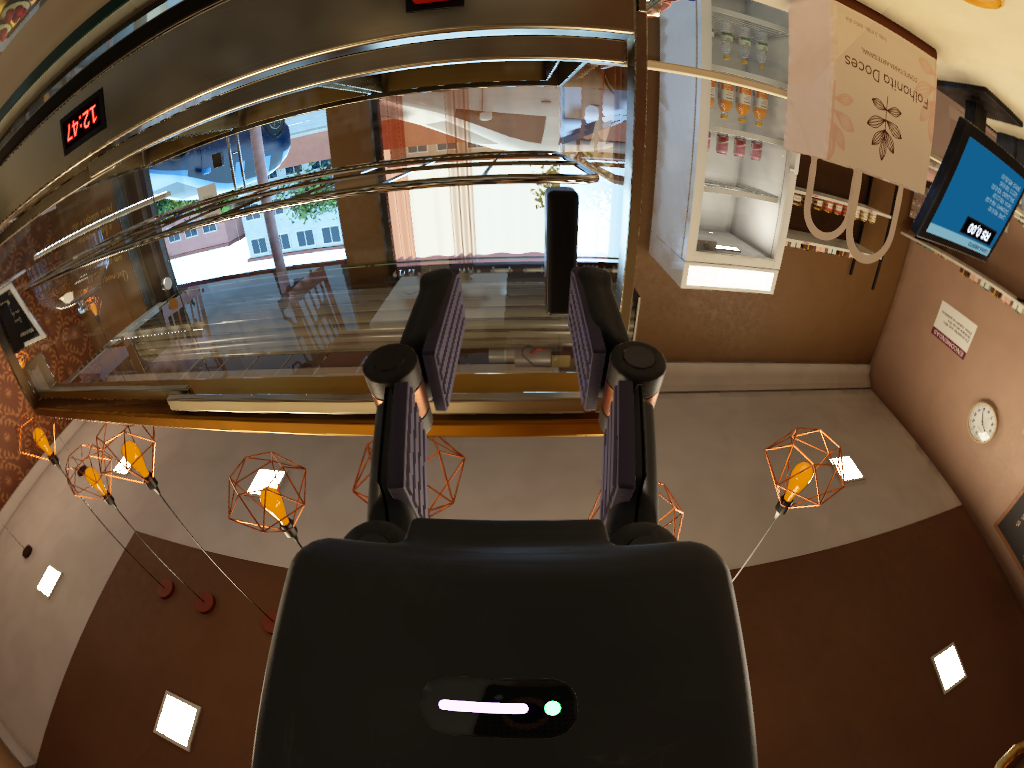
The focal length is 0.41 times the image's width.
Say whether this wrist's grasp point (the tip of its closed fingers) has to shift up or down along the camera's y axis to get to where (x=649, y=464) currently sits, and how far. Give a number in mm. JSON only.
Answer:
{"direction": "down", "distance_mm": 39}

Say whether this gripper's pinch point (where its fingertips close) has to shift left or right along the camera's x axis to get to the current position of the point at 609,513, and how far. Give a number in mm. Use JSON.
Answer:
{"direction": "right", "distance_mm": 19}

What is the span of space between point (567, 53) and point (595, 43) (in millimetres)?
13

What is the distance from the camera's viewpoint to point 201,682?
1.202 metres

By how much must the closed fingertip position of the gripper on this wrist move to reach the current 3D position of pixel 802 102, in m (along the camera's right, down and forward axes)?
(0.438, -0.404, 0.281)

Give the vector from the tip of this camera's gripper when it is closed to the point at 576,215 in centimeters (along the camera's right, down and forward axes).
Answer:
(2.6, -5.1, 3.2)

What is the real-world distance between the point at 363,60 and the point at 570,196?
0.374 feet

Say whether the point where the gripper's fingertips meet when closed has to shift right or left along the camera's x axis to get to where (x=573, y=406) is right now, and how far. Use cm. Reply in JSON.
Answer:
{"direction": "right", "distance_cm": 3.5}

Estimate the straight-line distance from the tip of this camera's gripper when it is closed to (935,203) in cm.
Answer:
89.7

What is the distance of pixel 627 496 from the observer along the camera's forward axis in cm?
8.0

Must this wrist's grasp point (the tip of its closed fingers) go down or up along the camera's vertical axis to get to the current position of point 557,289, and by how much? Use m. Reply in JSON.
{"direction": "up", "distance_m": 0.022}

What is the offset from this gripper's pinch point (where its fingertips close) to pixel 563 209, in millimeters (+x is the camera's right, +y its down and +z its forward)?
(21, -53, 30)

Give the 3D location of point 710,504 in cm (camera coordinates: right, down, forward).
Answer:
(113.8, 69.1, 212.9)

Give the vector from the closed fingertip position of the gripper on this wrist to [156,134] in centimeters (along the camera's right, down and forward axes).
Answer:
(-20.1, -11.9, 0.7)

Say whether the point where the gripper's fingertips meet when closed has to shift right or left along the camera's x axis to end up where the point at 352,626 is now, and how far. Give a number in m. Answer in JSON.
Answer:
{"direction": "left", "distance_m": 0.023}

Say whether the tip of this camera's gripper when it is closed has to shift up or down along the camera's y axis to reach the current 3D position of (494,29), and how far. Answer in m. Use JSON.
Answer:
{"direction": "up", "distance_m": 0.128}

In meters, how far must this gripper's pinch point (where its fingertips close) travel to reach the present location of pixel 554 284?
0.059

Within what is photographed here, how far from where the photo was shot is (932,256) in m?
2.011

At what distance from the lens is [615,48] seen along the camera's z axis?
13.4 centimetres
